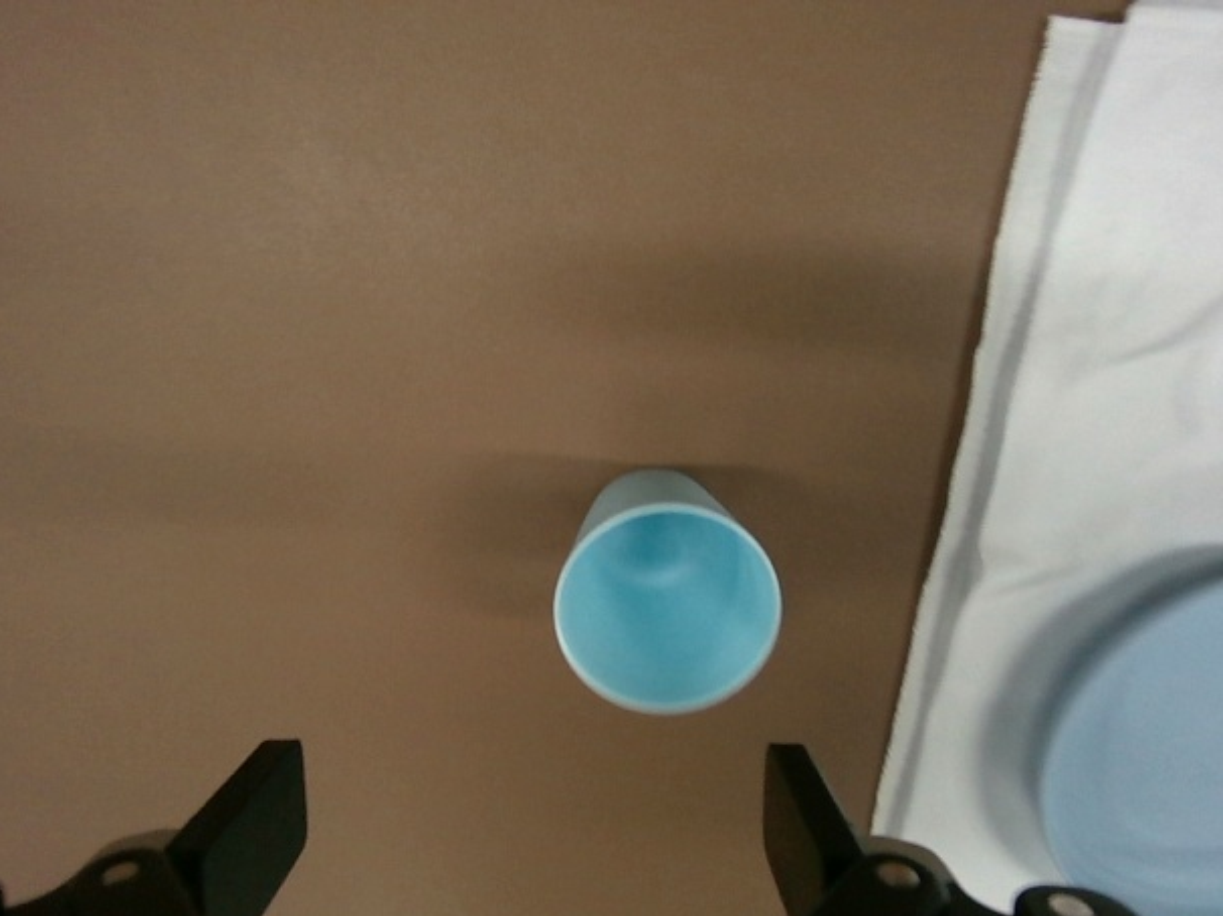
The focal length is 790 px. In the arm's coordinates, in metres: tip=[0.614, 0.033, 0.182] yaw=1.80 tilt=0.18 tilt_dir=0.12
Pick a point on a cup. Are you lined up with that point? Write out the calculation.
Cup: at (669, 604)
Going straight down, the gripper lands at: (560, 583)
Gap right in the image ≈ 0.043 m
Gap up in the image ≈ -0.031 m
Image right, in the arm's axes = (cos(yaw), sin(yaw)) = (cos(1.80), sin(1.80)) = (-0.227, 0.974)
Image up, in the arm's axes = (-sin(yaw), cos(yaw)) = (-0.974, -0.227)
Move = gap right × image right + gap up × image up = 0.043 × (-0.227, 0.974) + (-0.031) × (-0.974, -0.227) = (0.020, 0.049) m
Target = tip + move = (0.614, 0.033) + (0.020, 0.049) = (0.634, 0.082) m
Length of the move = √(0.020² + 0.049²) = 0.053 m
Lined up (within 0.02 m)? 0.053 ≥ 0.02, so no
